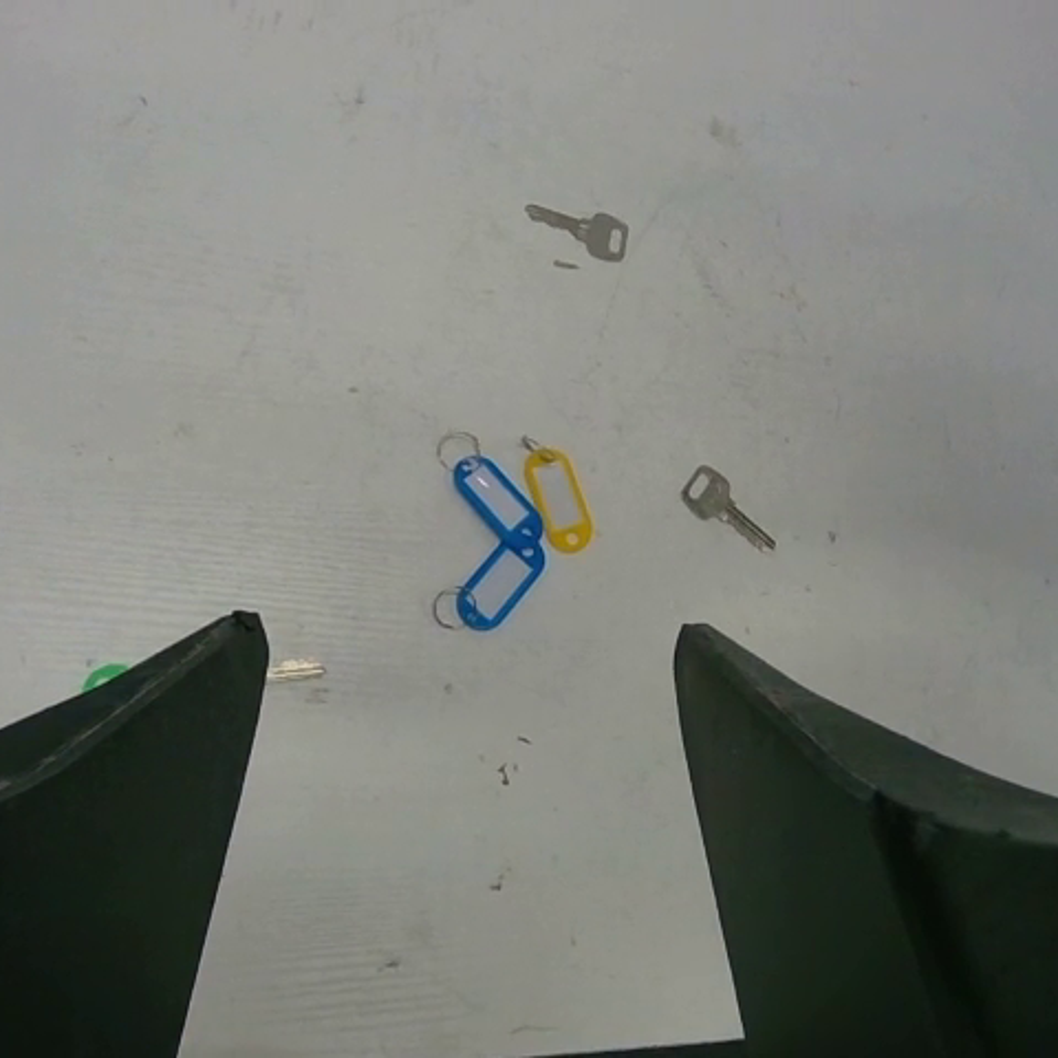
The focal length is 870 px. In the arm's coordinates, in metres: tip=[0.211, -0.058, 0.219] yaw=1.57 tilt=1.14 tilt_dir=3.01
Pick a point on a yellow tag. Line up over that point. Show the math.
Yellow tag: at (549, 474)
Where the gripper would land: (341, 701)
Gap right in the image ≈ 0.087 m
Gap up in the image ≈ 0.102 m
Image right, in the arm's axes = (cos(yaw), sin(yaw)) = (cos(1.57), sin(1.57)) = (0.001, 1.000)
Image up, in the arm's axes = (-sin(yaw), cos(yaw)) = (-1.000, 0.001)
Move = gap right × image right + gap up × image up = 0.087 × (0.001, 1.000) + 0.102 × (-1.000, 0.001) = (-0.102, 0.087) m
Target = tip + move = (0.211, -0.058) + (-0.102, 0.087) = (0.109, 0.029) m
Length of the move = √((-0.102)² + 0.087²) = 0.134 m
Lined up to begin with (within 0.02 m)? 0.134 ≥ 0.02, so no
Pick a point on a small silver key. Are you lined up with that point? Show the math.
Small silver key: at (710, 501)
Where the gripper would land: (341, 701)
Gap right in the image ≈ 0.167 m
Gap up in the image ≈ 0.097 m
Image right, in the arm's axes = (cos(yaw), sin(yaw)) = (cos(1.57), sin(1.57)) = (0.001, 1.000)
Image up, in the arm's axes = (-sin(yaw), cos(yaw)) = (-1.000, 0.001)
Move = gap right × image right + gap up × image up = 0.167 × (0.001, 1.000) + 0.097 × (-1.000, 0.001) = (-0.097, 0.167) m
Target = tip + move = (0.211, -0.058) + (-0.097, 0.167) = (0.114, 0.109) m
Length of the move = √((-0.097)² + 0.167²) = 0.193 m
Lined up (within 0.02 m)? 0.193 ≥ 0.02, so no
